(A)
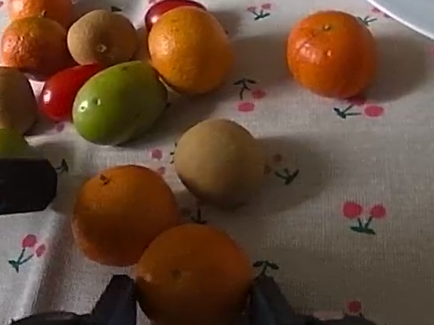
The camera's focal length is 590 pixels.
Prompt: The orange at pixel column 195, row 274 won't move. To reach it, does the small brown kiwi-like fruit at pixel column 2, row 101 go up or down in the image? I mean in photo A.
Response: down

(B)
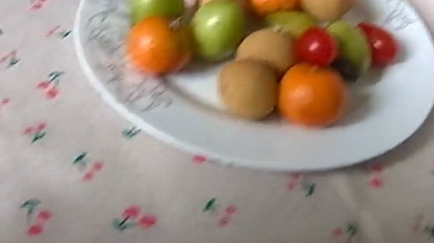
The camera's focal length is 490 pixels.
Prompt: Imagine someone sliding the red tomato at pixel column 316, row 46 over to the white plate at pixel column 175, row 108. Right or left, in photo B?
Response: left

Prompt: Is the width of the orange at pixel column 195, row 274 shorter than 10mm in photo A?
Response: no

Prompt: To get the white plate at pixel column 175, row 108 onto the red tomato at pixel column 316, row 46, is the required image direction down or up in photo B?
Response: up

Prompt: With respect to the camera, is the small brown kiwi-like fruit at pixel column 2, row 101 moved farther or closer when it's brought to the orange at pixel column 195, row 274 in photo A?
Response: closer

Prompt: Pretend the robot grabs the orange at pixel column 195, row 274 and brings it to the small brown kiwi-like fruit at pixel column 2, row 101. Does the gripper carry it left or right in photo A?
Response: left

